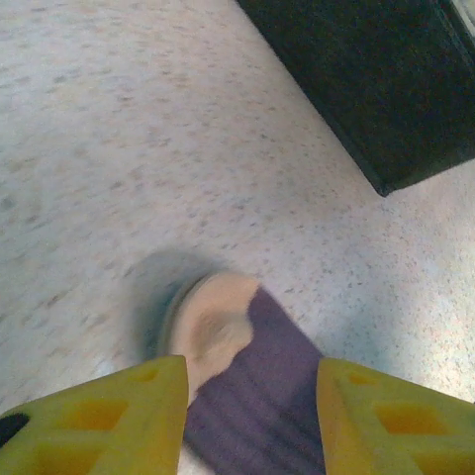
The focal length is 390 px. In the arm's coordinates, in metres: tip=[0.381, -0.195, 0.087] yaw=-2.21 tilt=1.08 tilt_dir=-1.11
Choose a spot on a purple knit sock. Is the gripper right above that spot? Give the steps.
Purple knit sock: at (251, 416)
Going straight down, the gripper lands at: (125, 389)
Error right in the image: about 0.062 m
Error up in the image: about -0.009 m
Image right, in the arm's axes = (cos(yaw), sin(yaw)) = (cos(-2.21), sin(-2.21)) = (-0.597, -0.803)
Image up, in the arm's axes = (-sin(yaw), cos(yaw)) = (0.803, -0.597)
Move = error right * image right + error up * image up = 0.062 * (-0.597, -0.803) + (-0.009) * (0.803, -0.597) = (-0.044, -0.044) m
Goal = tip + move = (0.381, -0.195) + (-0.044, -0.044) = (0.337, -0.239) m
Length of the move = sqrt((-0.044)^2 + (-0.044)^2) = 0.062 m
Lined up (within 0.02 m)? 0.062 >= 0.02, so no
